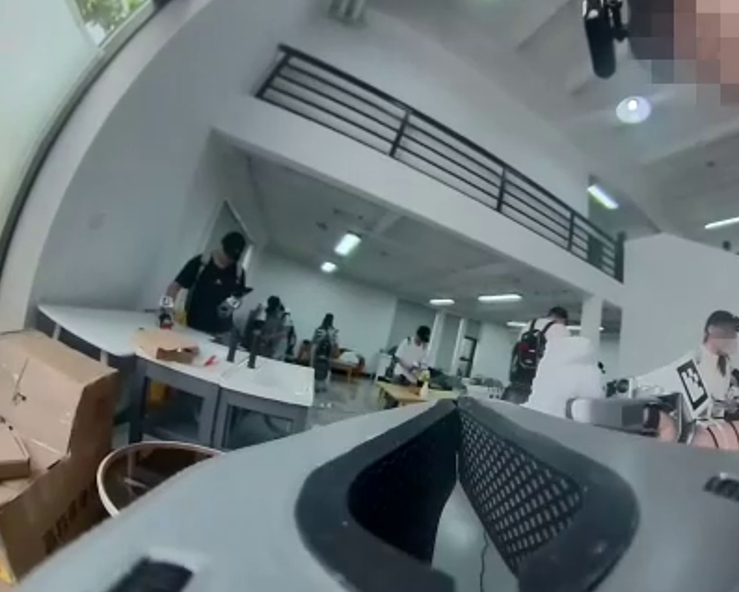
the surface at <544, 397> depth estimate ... 23.9 cm
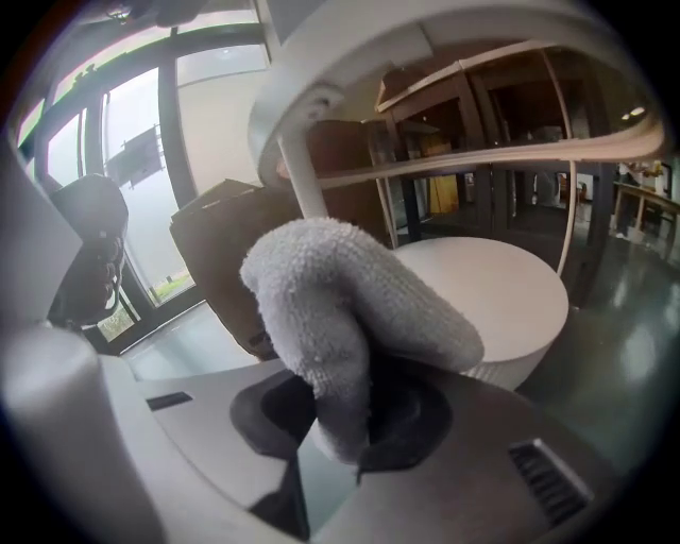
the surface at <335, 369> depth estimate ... 6.4 cm
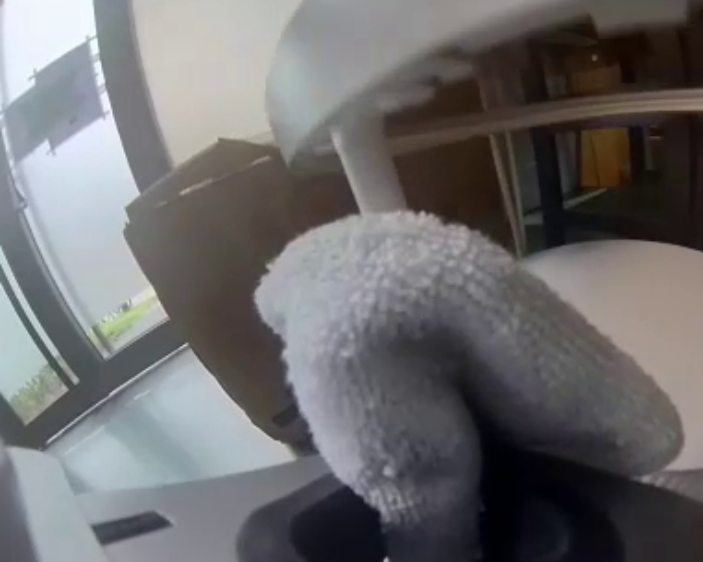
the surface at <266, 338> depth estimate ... 47.2 cm
